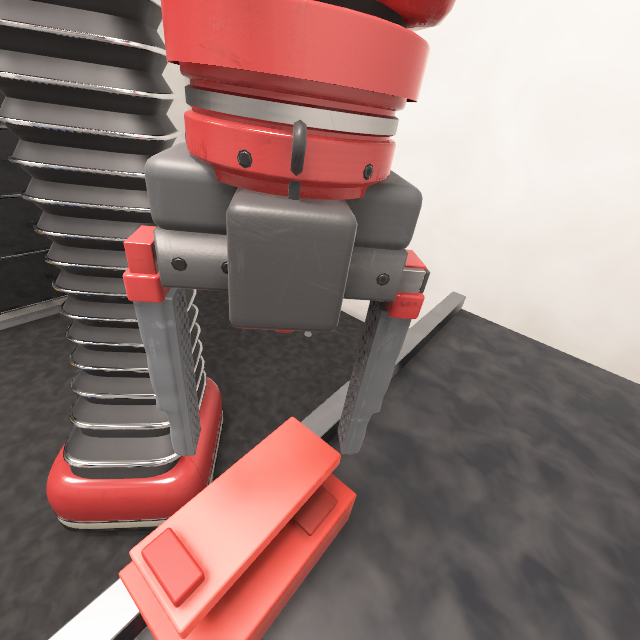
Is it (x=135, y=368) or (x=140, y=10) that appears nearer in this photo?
(x=140, y=10)

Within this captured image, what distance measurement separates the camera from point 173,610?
0.562 feet

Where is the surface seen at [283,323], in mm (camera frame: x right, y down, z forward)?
(-10, 1, 93)

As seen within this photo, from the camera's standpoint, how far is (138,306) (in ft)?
0.40

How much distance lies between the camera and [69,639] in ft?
0.67

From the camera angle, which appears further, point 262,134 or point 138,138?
point 138,138

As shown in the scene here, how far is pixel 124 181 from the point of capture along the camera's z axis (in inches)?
28.14

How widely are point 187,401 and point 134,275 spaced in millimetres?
67

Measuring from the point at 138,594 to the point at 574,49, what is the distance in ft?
5.91

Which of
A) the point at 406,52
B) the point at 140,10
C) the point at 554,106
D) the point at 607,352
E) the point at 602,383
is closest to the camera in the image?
the point at 406,52

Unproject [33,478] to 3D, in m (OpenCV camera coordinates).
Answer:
(-0.994, 0.550, 1.128)

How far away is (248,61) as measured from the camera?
0.07 metres

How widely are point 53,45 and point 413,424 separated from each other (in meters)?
0.88

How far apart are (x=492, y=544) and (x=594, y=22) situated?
1651mm

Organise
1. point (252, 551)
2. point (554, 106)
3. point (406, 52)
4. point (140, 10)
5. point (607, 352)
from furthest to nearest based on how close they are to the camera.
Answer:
1. point (607, 352)
2. point (554, 106)
3. point (140, 10)
4. point (252, 551)
5. point (406, 52)

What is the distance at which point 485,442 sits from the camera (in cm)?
40.8

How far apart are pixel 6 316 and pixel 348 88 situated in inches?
91.87

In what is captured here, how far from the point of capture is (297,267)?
0.274ft

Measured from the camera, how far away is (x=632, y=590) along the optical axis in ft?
0.95

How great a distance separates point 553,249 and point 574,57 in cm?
68.6

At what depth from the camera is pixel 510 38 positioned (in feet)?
4.11

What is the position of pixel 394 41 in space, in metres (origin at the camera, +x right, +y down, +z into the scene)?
(0.016, -0.059, 0.069)

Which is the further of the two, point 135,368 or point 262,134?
point 135,368
